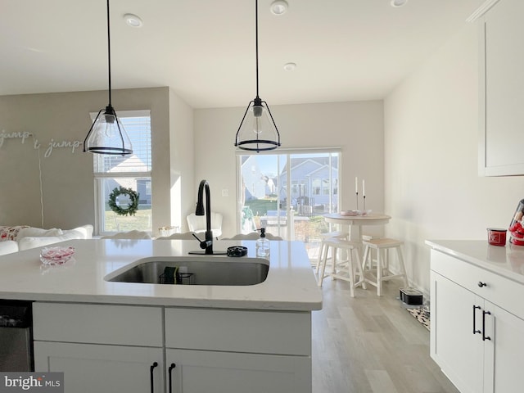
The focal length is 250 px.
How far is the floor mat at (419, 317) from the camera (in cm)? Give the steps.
Opposite edges: (407, 308), (429, 329)
Actual size ≈ 29.6 cm
Apparent size = sqrt((429 - 407)^2 + (329 - 308)^2) = 30 px
Depth = focal length * actual size / apparent size = 250 * 29.6 / 30 = 246.7 cm
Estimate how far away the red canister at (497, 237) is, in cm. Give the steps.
Opposite edges: (487, 237), (506, 237)
Actual size ≈ 11.1 cm
Apparent size = 506 - 487 = 19 px
Depth = focal length * actual size / apparent size = 250 * 11.1 / 19 = 146.1 cm
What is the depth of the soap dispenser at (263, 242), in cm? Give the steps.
Opposite edges: (262, 227), (262, 257)
Actual size ≈ 17.8 cm
Apparent size = 257 - 227 = 30 px
Depth = focal length * actual size / apparent size = 250 * 17.8 / 30 = 148.3 cm
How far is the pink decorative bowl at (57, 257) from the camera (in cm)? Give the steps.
Opposite edges: (39, 257), (74, 253)
Actual size ≈ 17.5 cm
Apparent size = sqrt((74 - 39)^2 + (257 - 253)^2) = 35 px
Depth = focal length * actual size / apparent size = 250 * 17.5 / 35 = 125.0 cm
